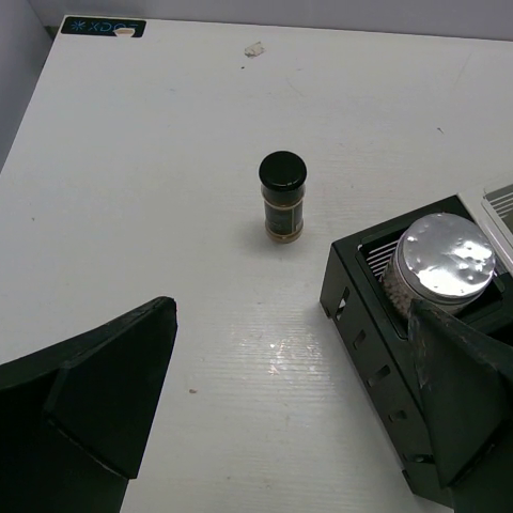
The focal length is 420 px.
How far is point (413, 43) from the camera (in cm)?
57.5
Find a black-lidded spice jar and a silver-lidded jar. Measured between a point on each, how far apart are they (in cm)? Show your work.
Black-lidded spice jar: at (282, 196), depth ≈ 36.1 cm
Silver-lidded jar: at (445, 257), depth ≈ 24.9 cm
Offset across the image ≈ 11.5 cm
Depth offset = 36.1 − 24.9 = 11.2 cm
Distance = √(offset across the image² + depth offset²) = √(11.5² + 11.2²) = 16.1 cm
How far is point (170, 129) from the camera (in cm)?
50.0
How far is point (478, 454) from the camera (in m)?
0.088
